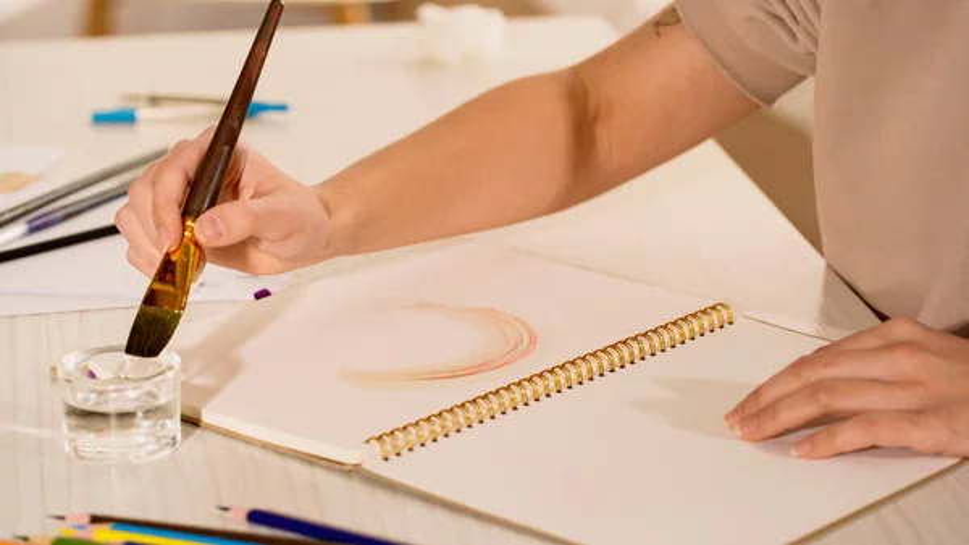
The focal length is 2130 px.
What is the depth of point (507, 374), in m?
1.235
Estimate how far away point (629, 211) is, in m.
1.587
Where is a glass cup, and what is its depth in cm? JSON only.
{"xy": [120, 405], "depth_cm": 114.3}
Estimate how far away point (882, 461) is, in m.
1.159
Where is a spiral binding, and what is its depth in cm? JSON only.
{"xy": [551, 380], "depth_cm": 121.5}
